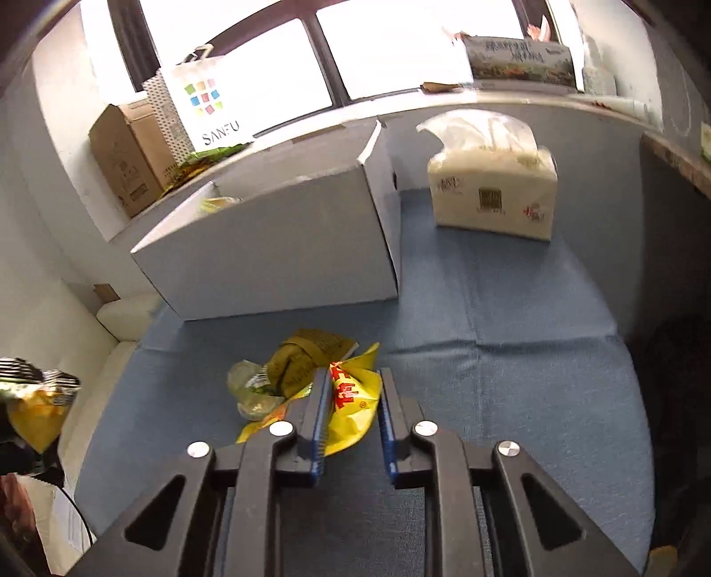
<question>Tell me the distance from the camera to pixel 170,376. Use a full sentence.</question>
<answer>The distance from the camera to pixel 170,376 is 0.257m.</answer>
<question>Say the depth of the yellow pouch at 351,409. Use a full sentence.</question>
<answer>The yellow pouch at 351,409 appears at a camera distance of 0.102m.</answer>
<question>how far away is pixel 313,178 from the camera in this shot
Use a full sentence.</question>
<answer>The estimated depth of pixel 313,178 from the camera is 0.167m.</answer>
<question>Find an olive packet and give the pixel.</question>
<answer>307,355</answer>
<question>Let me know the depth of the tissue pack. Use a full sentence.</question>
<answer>From the look of it, the tissue pack is 0.228m from the camera.</answer>
